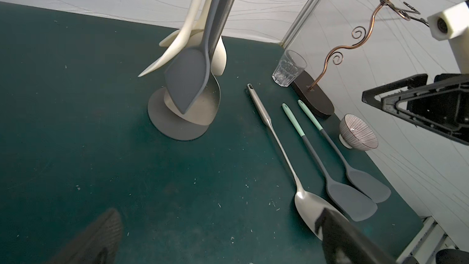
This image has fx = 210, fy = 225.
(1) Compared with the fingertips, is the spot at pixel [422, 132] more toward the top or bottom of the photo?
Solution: Top
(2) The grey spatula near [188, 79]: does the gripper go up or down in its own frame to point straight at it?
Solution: Down
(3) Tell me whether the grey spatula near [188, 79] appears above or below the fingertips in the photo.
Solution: Above
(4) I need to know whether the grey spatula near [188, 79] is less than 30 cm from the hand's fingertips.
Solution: Yes
